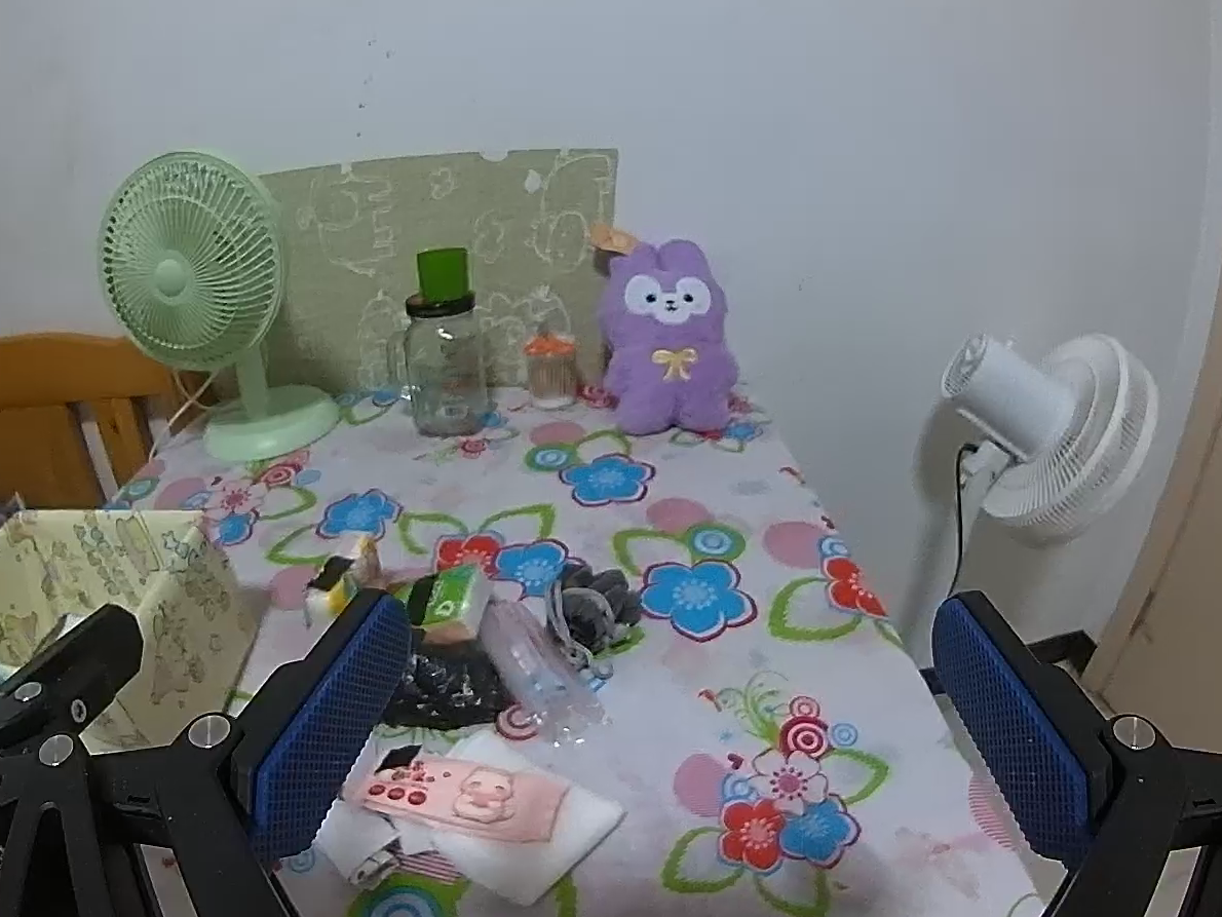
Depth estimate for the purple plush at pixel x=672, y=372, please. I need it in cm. ~62.7 centimetres.
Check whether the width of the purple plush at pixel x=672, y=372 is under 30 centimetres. Yes.
